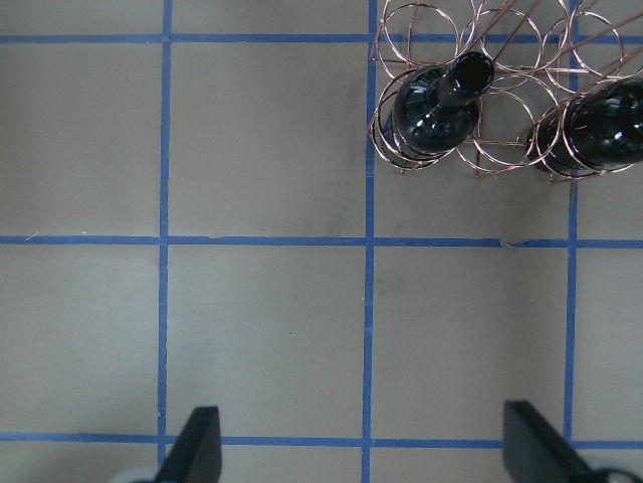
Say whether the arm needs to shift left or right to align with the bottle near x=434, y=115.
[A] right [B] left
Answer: [A]
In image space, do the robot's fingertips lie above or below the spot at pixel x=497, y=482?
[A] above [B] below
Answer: [A]
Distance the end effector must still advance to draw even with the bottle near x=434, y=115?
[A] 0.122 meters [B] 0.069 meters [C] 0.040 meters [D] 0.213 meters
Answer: [D]
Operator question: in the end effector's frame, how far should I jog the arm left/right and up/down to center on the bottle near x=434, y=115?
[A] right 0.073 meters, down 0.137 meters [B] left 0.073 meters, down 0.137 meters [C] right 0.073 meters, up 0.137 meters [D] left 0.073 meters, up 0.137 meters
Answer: [C]
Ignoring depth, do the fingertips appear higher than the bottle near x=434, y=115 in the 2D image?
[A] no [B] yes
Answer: [A]
